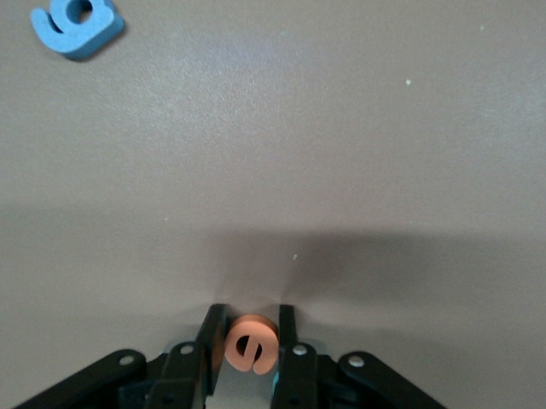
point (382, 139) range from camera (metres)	0.150
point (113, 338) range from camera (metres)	0.163
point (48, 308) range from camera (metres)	0.162
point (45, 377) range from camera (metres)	0.166
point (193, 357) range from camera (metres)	0.114
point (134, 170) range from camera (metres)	0.155
